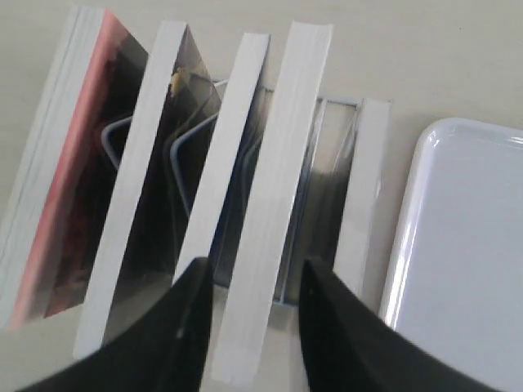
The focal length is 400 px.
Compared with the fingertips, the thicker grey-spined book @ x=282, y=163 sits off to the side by 10 mm right.
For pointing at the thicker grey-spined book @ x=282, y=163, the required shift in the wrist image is up.
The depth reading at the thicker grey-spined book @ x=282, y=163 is 164 mm.
